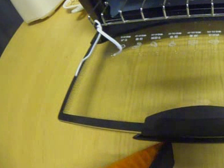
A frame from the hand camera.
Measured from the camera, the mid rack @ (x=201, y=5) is 154 mm away.
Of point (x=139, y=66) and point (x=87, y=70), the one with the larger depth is point (x=87, y=70).
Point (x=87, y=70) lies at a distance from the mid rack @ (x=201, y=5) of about 165 mm.
